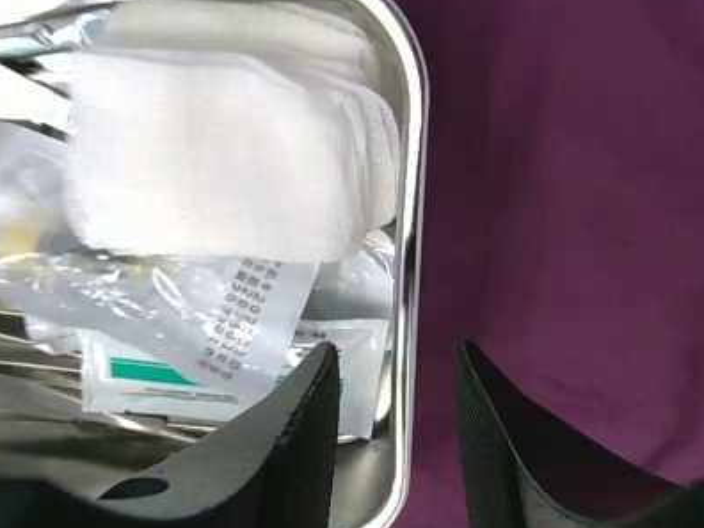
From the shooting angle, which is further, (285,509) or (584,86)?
(584,86)

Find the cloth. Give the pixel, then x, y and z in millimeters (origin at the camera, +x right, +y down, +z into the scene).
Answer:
[694,105], at (93, -43, 180)

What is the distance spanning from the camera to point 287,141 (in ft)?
0.547

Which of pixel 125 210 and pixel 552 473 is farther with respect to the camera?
pixel 125 210

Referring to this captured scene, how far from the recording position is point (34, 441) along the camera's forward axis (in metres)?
0.242

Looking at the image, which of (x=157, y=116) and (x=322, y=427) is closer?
(x=322, y=427)

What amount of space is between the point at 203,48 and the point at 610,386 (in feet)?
0.510

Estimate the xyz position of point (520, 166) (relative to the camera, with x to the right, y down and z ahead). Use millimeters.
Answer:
(48, -28, 194)

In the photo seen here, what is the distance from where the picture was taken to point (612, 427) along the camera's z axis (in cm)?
21.8

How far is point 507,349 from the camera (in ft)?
0.705

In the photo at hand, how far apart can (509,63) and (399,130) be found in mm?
40

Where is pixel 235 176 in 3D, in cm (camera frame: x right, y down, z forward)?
(-2.8, -2.1, 17.1)

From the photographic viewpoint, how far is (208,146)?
0.169 m

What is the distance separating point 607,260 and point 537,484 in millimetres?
141

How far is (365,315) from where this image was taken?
8.15 inches

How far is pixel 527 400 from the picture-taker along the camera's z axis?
10.6 cm

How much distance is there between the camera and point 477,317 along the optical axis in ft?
0.700

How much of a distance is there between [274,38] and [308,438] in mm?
109
